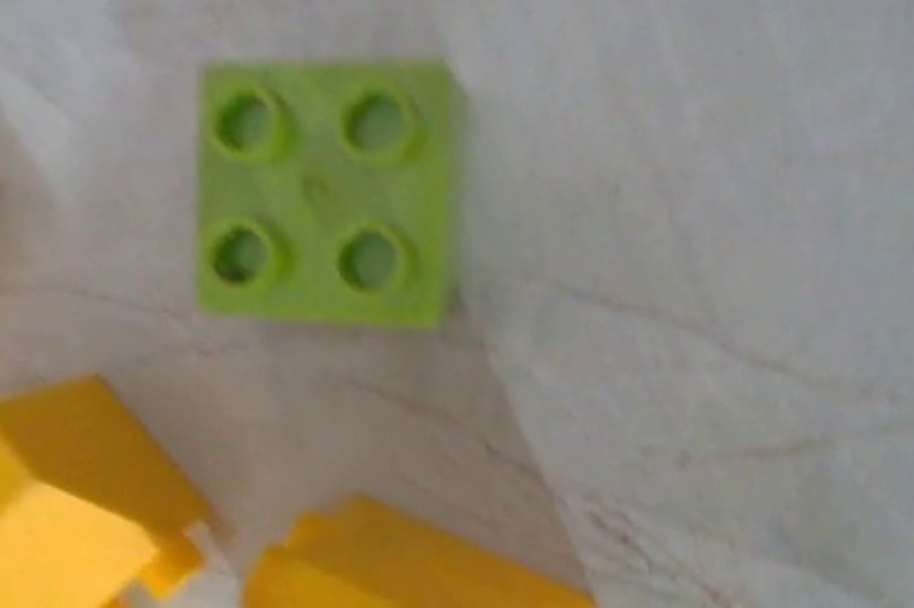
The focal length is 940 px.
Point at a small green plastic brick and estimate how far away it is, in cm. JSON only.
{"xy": [324, 195], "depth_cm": 11.4}
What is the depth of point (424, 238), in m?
0.112
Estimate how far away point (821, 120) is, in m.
0.118
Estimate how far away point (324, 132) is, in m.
0.113
